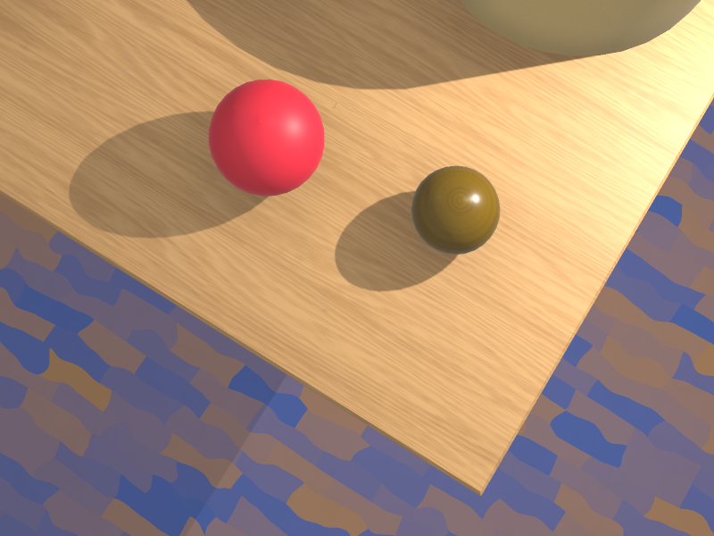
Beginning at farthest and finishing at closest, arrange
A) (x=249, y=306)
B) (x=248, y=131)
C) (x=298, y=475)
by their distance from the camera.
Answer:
(x=298, y=475), (x=249, y=306), (x=248, y=131)

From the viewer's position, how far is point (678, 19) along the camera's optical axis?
0.59 meters

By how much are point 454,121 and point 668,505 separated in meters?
0.93

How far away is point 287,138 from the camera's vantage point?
0.53 metres

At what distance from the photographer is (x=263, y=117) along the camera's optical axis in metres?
0.53

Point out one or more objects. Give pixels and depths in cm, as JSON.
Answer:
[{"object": "ball", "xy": [266, 138], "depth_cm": 52.4}]

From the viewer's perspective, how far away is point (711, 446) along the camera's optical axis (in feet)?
4.42

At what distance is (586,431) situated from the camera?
1349mm

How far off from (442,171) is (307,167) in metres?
0.08

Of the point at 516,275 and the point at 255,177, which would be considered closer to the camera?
the point at 255,177

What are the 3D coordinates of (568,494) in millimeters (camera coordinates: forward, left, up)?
(1336, -293, -312)

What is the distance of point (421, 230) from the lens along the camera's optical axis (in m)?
0.55

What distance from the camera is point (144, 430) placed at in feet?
4.40

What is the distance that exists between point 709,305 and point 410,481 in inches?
19.42

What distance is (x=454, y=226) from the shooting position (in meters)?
0.54

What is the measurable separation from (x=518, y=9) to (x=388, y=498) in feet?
2.96

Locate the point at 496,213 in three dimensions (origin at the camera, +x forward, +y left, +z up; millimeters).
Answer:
(547, -79, 31)

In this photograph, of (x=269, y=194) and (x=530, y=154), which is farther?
(x=530, y=154)
